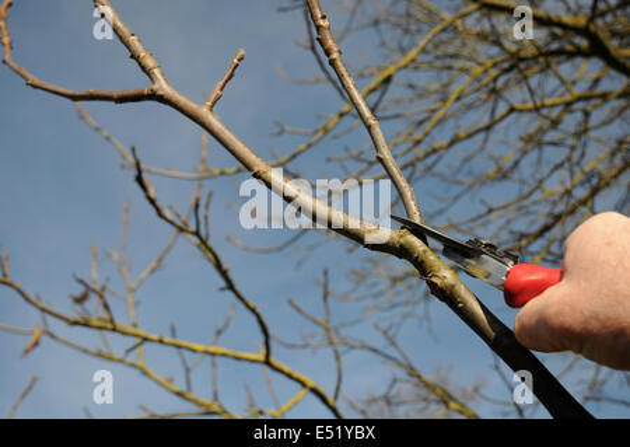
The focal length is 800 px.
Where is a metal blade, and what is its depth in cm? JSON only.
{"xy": [468, 255], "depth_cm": 60.2}
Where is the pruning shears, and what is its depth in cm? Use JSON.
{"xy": [492, 264], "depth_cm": 58.9}
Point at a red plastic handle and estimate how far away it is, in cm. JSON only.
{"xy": [528, 282], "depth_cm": 56.4}
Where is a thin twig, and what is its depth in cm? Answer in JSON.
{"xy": [224, 80], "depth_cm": 67.6}
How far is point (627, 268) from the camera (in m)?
0.514
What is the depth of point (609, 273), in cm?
51.7
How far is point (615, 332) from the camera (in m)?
0.513
